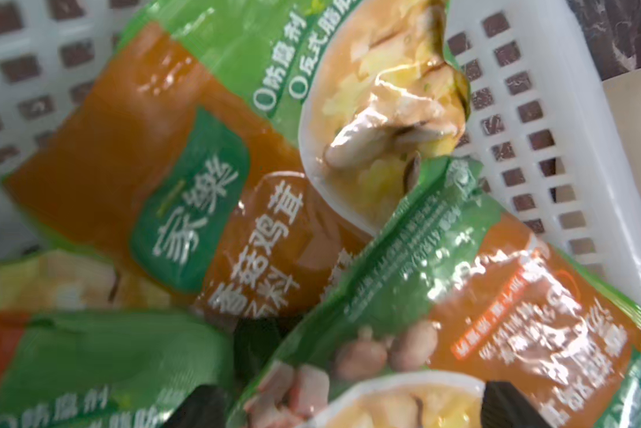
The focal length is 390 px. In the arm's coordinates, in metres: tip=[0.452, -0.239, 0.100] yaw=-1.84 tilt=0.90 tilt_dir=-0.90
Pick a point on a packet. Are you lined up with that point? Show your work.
Packet: at (459, 374)
Spot straight below the gripper: (308, 380)
Gap right in the picture ≈ 0.043 m
Gap up in the picture ≈ -0.001 m
Picture right, in the arm's axes = (cos(yaw), sin(yaw)) = (cos(-1.84), sin(-1.84)) = (-0.266, -0.964)
Picture up, in the arm's axes = (-sin(yaw), cos(yaw)) = (0.964, -0.266)
Move = gap right · picture right + gap up · picture up = 0.043 · (-0.266, -0.964) + (-0.001) · (0.964, -0.266) = (-0.012, -0.041) m
Goal = tip + move = (0.452, -0.239) + (-0.012, -0.041) = (0.440, -0.280) m
Length of the move = √((-0.012)² + (-0.041)²) = 0.043 m
Lined up (within 0.02 m)? 0.043 ≥ 0.02, so no
